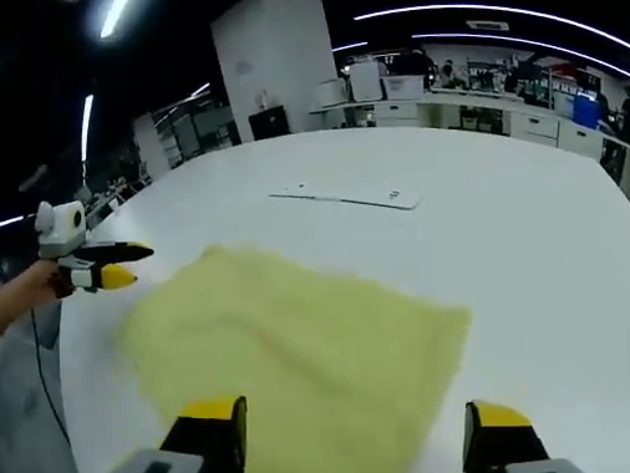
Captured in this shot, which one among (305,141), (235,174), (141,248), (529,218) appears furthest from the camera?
(305,141)

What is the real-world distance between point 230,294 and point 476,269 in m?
0.261

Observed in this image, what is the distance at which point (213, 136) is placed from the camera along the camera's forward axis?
5036 millimetres

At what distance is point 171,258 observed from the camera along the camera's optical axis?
433mm

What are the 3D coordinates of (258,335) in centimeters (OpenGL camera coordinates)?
(-5.2, -8.6, -21.8)

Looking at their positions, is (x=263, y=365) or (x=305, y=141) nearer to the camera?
(x=263, y=365)

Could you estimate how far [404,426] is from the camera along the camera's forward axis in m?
0.123

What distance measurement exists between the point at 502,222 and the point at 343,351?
10.48 inches

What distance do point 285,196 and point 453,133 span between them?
0.541 meters

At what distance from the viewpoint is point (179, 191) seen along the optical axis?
2.972ft

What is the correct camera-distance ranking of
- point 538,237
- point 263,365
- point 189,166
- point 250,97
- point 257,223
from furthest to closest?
point 250,97 → point 189,166 → point 257,223 → point 538,237 → point 263,365

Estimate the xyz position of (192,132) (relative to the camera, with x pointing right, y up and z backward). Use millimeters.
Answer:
(-2669, 2314, -4943)

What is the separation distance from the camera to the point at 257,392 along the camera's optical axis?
174mm

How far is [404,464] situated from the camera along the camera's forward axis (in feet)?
0.341

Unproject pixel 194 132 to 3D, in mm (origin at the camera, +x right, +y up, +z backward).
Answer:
(-2603, 2301, -4939)

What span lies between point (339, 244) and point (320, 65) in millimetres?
3308

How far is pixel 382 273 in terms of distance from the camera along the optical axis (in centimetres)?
25.9

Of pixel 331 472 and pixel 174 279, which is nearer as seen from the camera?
pixel 331 472

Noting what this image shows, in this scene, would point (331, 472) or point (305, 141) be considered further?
point (305, 141)

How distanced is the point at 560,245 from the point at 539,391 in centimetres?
20.5

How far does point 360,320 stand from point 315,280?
0.081 metres

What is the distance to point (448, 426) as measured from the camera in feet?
0.388

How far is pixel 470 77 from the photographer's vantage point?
3.698 meters
